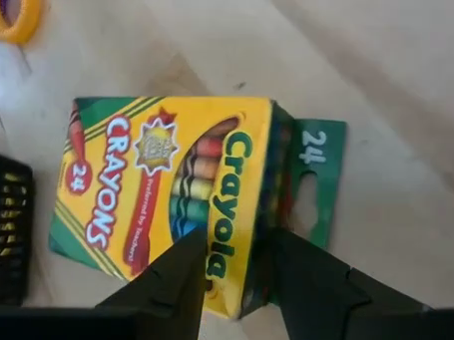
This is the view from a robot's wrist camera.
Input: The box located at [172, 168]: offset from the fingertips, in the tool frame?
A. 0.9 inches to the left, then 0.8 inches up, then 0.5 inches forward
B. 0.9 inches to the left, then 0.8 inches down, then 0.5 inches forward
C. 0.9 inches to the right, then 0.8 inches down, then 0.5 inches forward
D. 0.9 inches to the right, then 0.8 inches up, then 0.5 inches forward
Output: A
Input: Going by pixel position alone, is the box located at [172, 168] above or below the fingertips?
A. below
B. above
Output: B
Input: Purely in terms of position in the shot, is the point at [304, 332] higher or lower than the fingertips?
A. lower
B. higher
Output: A
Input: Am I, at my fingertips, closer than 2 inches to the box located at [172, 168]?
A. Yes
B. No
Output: A
